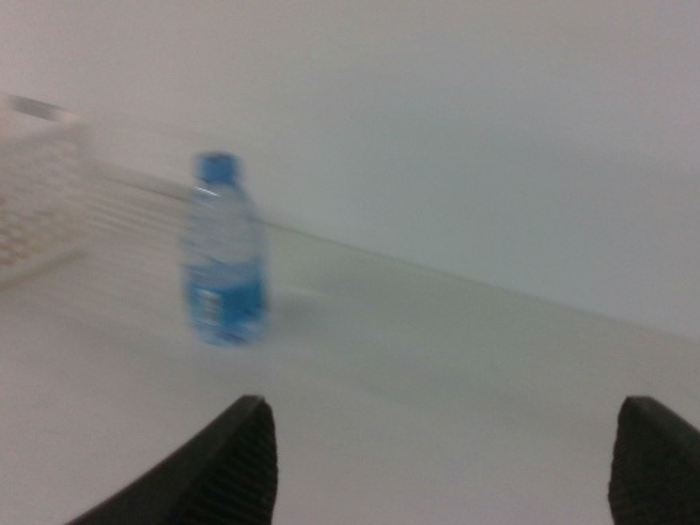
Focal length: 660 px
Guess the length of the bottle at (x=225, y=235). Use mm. 165 mm
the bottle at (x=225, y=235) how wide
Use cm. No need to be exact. 7 cm
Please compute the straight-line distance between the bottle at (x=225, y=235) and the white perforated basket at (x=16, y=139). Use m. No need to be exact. 0.23 m
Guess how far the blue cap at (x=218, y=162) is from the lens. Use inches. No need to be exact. 20 in
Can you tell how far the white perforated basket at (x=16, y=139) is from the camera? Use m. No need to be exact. 0.59 m
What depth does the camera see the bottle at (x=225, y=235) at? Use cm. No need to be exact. 53 cm
